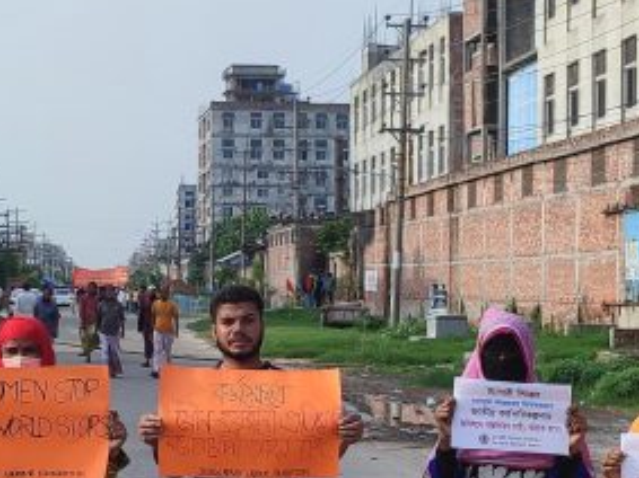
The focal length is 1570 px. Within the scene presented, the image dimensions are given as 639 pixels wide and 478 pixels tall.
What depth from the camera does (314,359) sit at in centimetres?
3417

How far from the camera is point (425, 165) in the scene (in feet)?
215

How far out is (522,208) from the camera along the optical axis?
4152 centimetres

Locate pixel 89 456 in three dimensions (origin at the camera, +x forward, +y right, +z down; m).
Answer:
(5.03, -0.75, 0.71)

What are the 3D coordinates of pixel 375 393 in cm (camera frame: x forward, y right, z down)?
(2556, 91, 253)

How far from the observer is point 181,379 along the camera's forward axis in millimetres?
5334

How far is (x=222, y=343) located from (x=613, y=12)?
36.7 m

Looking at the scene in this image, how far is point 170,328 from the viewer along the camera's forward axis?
25.1 metres

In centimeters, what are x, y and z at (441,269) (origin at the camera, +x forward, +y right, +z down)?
(5066, 388, 101)

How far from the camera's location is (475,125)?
55.4 meters

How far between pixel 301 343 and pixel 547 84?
11692mm

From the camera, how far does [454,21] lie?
194 feet

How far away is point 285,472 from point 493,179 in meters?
39.6

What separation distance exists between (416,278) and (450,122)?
824 centimetres

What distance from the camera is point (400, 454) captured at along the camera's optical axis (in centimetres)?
1708

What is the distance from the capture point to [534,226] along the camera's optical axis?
133ft
